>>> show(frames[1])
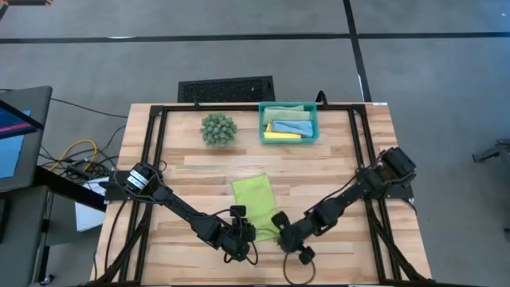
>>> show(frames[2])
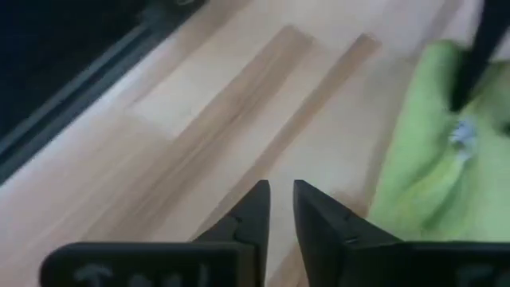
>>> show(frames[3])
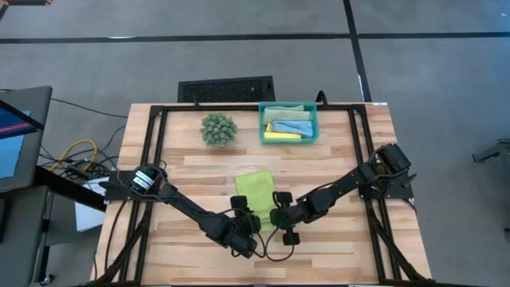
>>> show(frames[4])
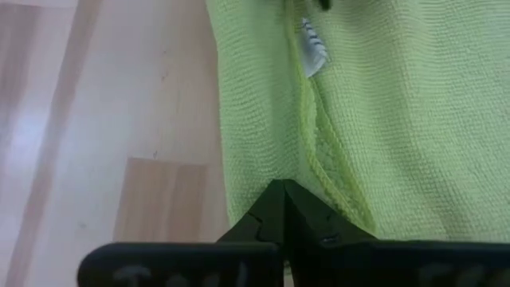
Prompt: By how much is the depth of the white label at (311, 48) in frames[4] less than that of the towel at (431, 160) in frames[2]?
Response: 3.1 cm

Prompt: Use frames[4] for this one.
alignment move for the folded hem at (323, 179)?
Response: right 1.6 cm and up 0.7 cm

